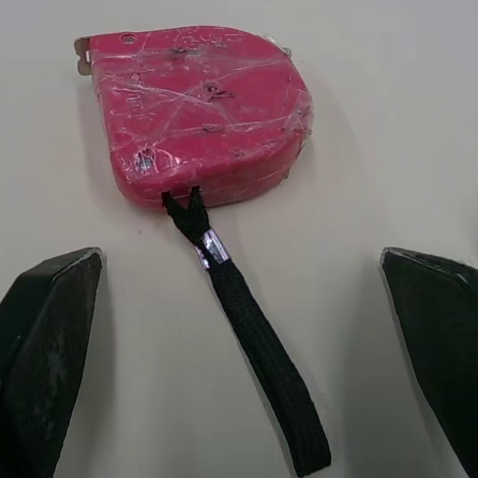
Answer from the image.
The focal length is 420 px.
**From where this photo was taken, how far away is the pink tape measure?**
10.5 cm, roughly.

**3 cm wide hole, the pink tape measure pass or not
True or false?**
False.

